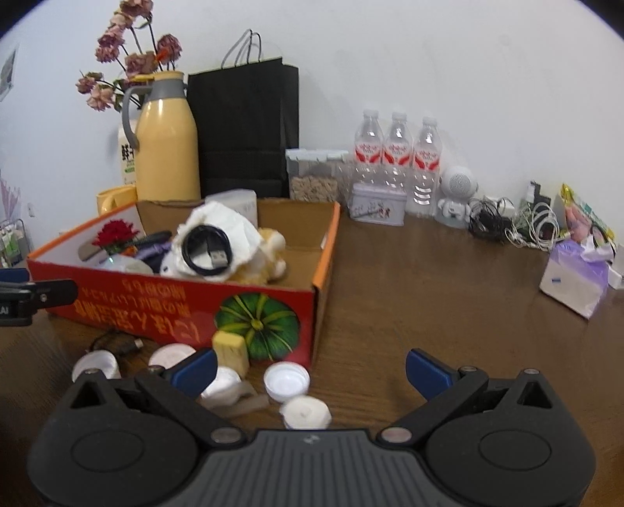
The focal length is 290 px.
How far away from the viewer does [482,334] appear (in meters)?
0.244

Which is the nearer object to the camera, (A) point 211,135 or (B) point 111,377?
(B) point 111,377

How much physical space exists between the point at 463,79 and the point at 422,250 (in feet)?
1.411

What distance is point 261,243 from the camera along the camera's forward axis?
9.30 inches

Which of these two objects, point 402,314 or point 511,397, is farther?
point 402,314

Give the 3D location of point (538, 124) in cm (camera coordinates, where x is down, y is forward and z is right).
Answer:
(-36.4, 44.3, 52.4)

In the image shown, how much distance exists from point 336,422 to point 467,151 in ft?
2.048

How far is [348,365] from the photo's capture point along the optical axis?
0.695ft

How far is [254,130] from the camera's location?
1.724 feet

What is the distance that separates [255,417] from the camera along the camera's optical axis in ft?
0.548

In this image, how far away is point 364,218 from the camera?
0.533 metres

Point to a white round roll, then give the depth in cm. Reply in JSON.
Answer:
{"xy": [306, 413], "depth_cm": 16.0}

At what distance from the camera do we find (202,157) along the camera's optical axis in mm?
582

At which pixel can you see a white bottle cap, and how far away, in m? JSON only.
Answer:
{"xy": [287, 380], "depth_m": 0.183}

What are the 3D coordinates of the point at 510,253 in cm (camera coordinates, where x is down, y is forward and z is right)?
(-5.2, 44.4, 36.4)

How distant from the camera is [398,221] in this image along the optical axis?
525 mm

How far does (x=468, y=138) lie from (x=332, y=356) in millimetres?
584

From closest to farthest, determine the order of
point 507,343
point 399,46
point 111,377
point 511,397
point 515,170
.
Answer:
point 511,397, point 111,377, point 507,343, point 399,46, point 515,170

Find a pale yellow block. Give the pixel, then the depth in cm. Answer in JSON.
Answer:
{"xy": [231, 353], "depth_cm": 18.4}

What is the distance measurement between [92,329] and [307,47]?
0.678 m
